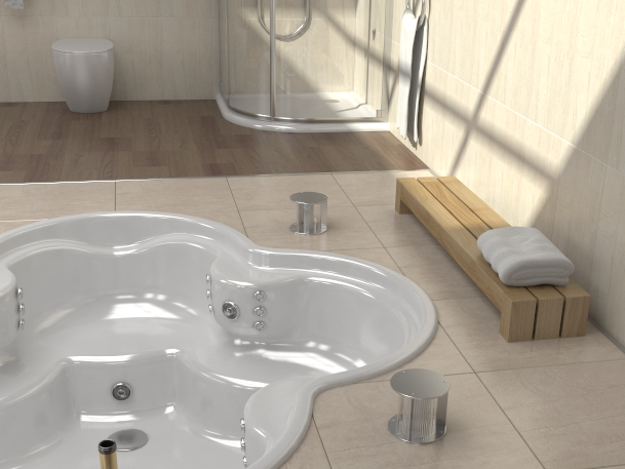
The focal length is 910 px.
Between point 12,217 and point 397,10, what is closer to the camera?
point 12,217

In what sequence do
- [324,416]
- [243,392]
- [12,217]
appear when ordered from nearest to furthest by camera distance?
[324,416], [243,392], [12,217]

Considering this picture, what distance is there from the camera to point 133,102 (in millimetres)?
5762

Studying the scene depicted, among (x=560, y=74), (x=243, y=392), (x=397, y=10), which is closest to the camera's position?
(x=560, y=74)

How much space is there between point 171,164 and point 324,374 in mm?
1603

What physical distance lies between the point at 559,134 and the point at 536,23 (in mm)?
440

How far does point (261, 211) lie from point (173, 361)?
74cm

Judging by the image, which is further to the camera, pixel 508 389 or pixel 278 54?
pixel 278 54

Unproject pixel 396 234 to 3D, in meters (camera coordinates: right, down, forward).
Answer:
(0.34, 0.00, 3.62)

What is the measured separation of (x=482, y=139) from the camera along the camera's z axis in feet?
12.5

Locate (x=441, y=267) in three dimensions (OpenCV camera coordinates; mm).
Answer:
(472, 120, 3300)

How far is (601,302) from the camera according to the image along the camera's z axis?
9.32 ft

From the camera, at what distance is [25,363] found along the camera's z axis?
3.38 m

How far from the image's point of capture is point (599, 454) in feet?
7.14

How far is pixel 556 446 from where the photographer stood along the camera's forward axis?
7.23ft

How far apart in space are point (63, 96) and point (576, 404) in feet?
13.8

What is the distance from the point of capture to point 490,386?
2485mm

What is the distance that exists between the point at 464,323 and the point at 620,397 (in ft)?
1.91

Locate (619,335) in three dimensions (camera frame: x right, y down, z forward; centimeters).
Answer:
(94, 31, 274)

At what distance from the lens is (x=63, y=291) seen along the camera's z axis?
12.1ft

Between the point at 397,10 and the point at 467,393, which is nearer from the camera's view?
the point at 467,393

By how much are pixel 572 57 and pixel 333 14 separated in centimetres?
221

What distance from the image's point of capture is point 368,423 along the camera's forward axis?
7.55 feet
